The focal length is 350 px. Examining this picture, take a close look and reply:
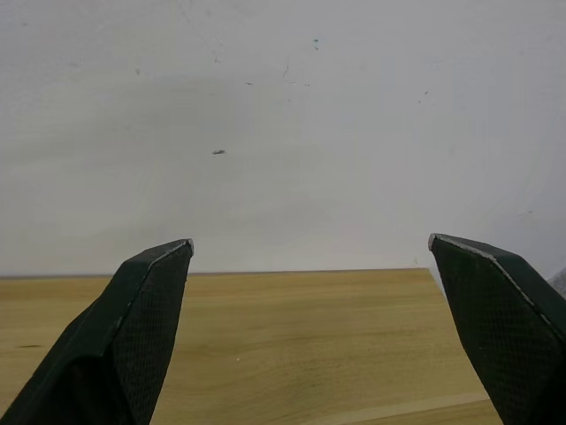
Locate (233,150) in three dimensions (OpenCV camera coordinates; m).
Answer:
(-0.025, -0.030, 0.168)

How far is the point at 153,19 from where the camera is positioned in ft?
0.41

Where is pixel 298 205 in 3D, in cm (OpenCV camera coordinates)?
(0.9, -0.4, 20.1)

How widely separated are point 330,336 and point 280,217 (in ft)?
0.27

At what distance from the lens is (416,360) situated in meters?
0.22

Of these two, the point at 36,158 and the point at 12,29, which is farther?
the point at 36,158

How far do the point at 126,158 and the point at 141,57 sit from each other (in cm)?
4.8

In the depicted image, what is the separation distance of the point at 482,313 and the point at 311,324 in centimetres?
15.4

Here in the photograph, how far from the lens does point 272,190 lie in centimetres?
19.0

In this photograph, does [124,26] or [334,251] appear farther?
[334,251]

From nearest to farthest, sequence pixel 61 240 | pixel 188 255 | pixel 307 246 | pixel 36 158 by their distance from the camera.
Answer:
pixel 188 255, pixel 36 158, pixel 61 240, pixel 307 246

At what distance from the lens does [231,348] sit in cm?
19.5

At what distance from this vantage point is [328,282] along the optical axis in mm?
246

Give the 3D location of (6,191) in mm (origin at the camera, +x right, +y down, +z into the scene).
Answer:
(-130, -10, 160)

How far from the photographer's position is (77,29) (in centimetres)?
12.2

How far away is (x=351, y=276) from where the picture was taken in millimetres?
255

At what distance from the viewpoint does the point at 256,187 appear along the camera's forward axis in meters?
0.19

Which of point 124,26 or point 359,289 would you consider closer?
point 124,26

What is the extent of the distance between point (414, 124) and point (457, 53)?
37mm

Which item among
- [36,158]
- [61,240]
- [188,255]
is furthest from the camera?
[61,240]

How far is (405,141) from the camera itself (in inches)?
7.25

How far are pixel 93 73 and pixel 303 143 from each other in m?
0.10

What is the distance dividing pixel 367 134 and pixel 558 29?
96 millimetres
